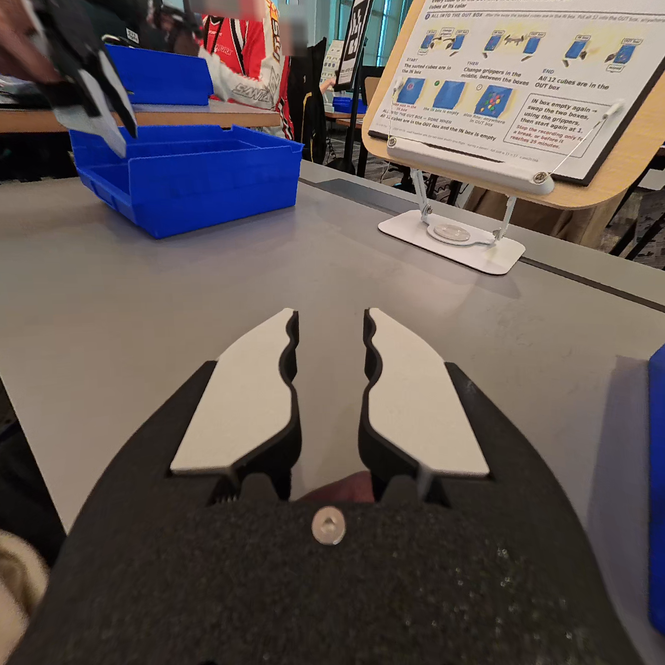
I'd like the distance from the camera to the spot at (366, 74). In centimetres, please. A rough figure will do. around 234 cm
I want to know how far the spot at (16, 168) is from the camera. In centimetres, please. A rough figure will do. around 63 cm
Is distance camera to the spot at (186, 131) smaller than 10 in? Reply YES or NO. NO
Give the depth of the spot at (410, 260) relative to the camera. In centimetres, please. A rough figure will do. around 42 cm
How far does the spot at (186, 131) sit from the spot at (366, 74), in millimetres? around 2613 mm
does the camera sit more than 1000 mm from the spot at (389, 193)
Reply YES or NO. NO
